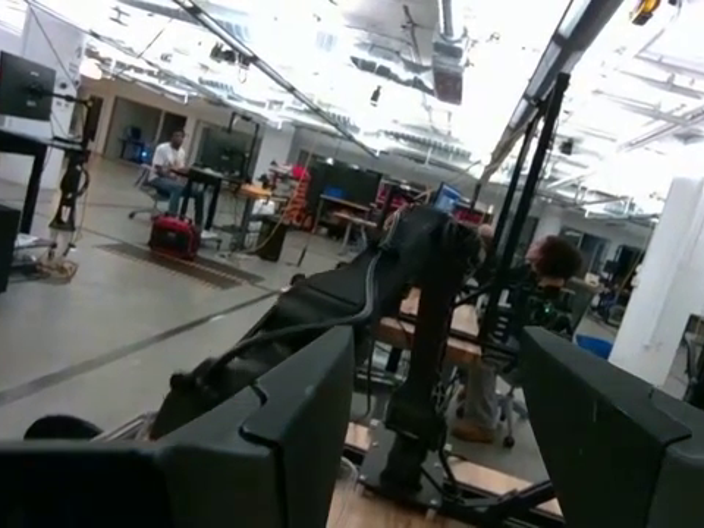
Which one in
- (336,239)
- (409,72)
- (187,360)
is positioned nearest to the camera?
(187,360)

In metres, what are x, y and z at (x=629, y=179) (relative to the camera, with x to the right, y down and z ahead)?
(2.880, -0.877, 4.641)

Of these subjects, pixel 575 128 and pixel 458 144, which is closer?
pixel 575 128

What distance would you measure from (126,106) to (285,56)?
2.02 metres

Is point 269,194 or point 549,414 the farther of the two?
point 269,194

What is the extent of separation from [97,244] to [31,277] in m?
1.44

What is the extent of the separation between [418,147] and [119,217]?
3643mm

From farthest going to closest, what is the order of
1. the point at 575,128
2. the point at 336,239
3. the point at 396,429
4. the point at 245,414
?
the point at 336,239
the point at 575,128
the point at 396,429
the point at 245,414

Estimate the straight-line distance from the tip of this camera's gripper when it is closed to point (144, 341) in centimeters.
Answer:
338.4

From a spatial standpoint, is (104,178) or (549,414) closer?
(549,414)

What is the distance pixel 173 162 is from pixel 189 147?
0.26 meters

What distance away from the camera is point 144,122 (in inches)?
234.92

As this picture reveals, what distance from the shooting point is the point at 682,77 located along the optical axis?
11.207 ft

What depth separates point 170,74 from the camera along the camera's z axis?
584.9 centimetres

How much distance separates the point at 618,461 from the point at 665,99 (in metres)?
4.81

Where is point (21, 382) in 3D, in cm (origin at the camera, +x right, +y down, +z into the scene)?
(-155.6, 56.0, 240.0)

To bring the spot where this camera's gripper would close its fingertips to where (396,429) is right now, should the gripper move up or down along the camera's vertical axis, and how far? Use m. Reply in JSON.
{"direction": "down", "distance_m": 0.221}

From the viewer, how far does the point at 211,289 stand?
4674 millimetres

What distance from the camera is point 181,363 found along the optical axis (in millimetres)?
2996

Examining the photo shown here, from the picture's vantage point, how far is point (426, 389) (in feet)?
2.15

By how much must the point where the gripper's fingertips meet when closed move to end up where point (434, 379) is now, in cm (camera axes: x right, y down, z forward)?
(9.4, 14.0, 54.2)

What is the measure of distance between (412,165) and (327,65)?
147.9 centimetres

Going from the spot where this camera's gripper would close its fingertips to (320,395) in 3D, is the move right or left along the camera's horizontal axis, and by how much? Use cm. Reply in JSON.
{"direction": "left", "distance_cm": 2.7}

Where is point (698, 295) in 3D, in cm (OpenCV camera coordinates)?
(332.9, 30.3, 420.9)

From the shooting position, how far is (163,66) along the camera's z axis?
5819 millimetres

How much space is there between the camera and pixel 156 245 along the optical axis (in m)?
5.42

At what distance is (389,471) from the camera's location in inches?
27.32
